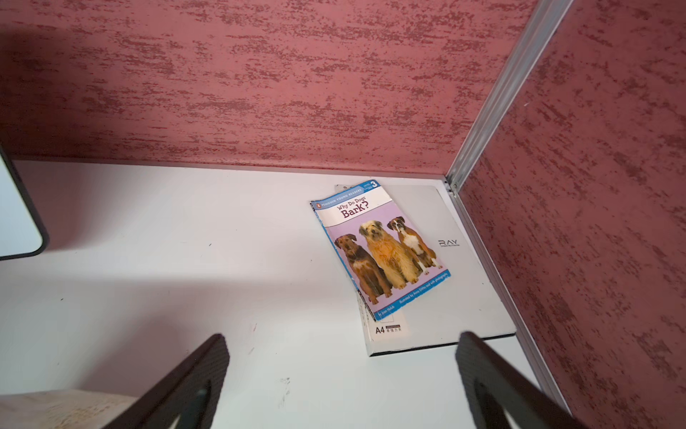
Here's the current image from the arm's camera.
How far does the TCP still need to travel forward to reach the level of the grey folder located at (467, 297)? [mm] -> About 231 mm.
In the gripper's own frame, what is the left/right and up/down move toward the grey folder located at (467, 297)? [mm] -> Right: 208 mm, then down: 207 mm.
